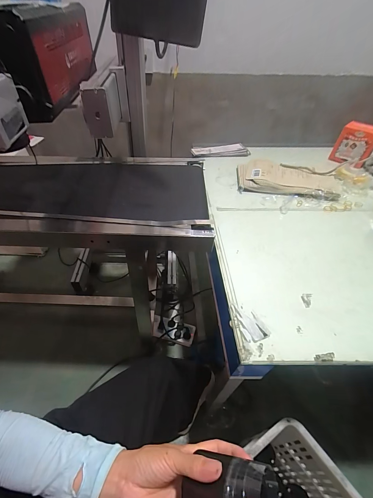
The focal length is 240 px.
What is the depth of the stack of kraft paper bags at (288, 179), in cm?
86.0
